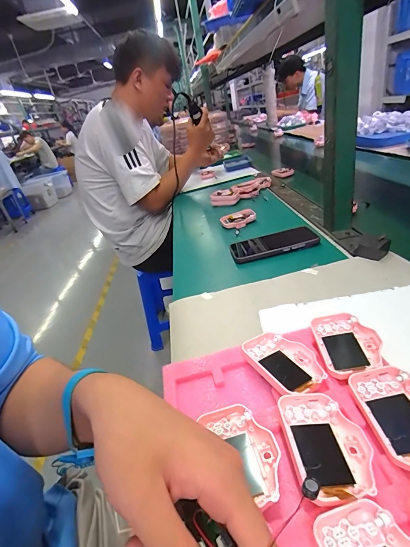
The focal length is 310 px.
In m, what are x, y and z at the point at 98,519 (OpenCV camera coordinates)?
(-0.134, 0.309, 0.382)

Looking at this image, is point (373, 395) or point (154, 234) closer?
point (373, 395)

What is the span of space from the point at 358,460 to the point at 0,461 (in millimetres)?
290

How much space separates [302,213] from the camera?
0.734 m

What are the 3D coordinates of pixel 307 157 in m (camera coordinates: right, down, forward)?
(0.541, -0.615, 1.624)

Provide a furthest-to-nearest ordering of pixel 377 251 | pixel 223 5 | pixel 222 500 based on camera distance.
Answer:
pixel 223 5 > pixel 377 251 > pixel 222 500

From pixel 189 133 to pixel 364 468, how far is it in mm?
1145

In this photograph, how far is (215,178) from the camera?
4.038 feet

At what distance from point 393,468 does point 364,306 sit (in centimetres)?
23.3

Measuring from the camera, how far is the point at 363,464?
0.770ft

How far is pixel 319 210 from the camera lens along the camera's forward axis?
721 mm

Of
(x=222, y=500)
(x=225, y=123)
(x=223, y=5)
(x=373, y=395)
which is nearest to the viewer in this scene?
(x=222, y=500)

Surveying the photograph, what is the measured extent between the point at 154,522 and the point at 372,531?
143 mm

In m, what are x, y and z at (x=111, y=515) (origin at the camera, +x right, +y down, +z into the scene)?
(-0.119, 0.308, 0.387)

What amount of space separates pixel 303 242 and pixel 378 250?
0.125 m

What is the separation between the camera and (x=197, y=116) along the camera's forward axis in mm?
1070

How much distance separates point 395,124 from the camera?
134.8cm

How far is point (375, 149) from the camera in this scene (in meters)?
1.136

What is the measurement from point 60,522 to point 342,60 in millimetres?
741

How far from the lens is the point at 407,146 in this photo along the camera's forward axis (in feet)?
3.526

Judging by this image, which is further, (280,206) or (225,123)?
(225,123)

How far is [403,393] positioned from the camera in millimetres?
270
